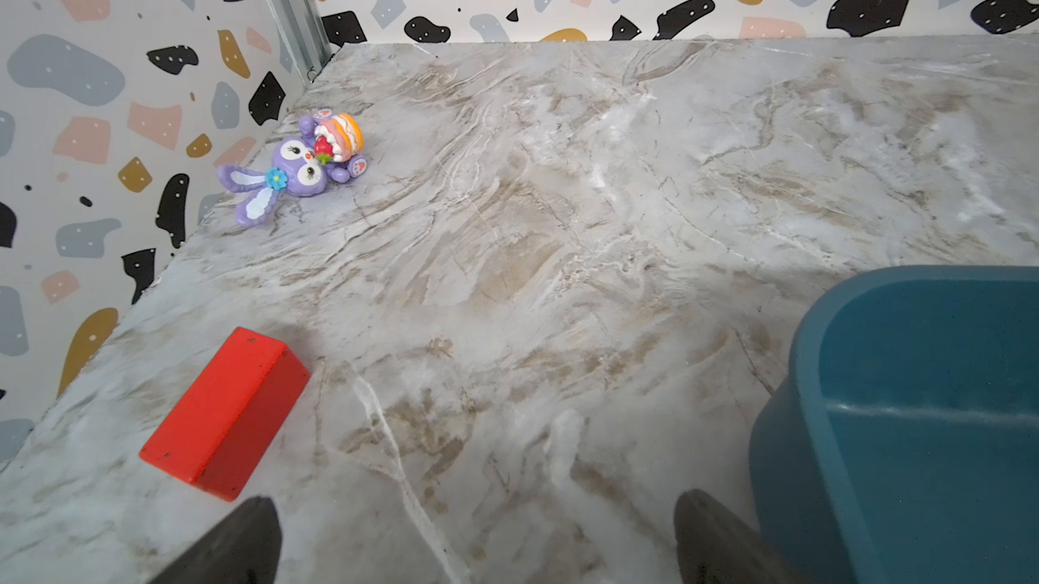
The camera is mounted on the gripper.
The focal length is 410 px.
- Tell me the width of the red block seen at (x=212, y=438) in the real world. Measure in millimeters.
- I'd put it at 39 mm.
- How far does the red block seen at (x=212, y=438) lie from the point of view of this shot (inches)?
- Roughly 6.2 in from the viewpoint.
